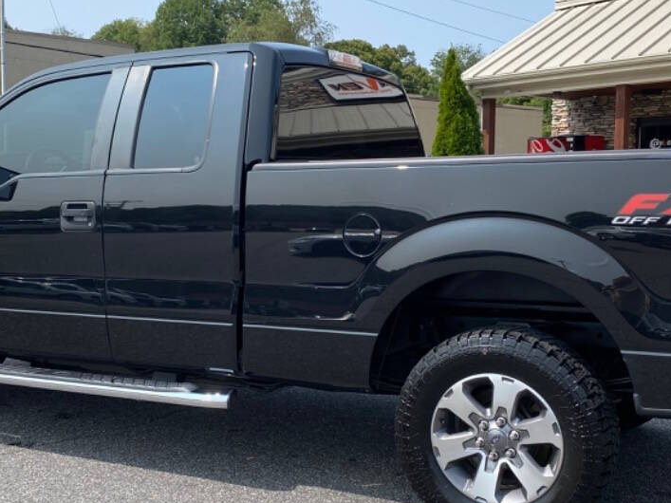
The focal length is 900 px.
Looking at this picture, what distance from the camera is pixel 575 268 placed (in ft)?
10.8

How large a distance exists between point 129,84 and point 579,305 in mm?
2384

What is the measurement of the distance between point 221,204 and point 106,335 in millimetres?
924

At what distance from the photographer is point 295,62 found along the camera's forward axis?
4.38 m

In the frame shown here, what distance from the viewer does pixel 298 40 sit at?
200ft

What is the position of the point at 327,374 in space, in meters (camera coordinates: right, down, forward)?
(-0.03, 0.52, 3.83)

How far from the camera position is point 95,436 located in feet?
16.3

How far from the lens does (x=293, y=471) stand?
4.38m

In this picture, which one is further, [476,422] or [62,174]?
[62,174]

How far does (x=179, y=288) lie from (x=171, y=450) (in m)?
1.10

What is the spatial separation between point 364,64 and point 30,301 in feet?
7.39

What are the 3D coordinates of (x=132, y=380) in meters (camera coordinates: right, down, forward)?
(-0.97, 0.62, 4.31)

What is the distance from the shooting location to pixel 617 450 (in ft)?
10.9

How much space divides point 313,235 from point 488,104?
13121 mm

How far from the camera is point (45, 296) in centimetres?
445

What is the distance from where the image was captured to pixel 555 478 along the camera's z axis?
11.0 feet

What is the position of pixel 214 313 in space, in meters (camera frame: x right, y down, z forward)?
(-0.54, 0.28, 4.00)

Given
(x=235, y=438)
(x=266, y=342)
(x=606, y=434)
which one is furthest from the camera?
(x=235, y=438)

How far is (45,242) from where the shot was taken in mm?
4420

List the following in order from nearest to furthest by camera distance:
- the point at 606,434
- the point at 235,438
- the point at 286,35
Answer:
the point at 606,434 → the point at 235,438 → the point at 286,35

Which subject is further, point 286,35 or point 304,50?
point 286,35

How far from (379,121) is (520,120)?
29.5 metres
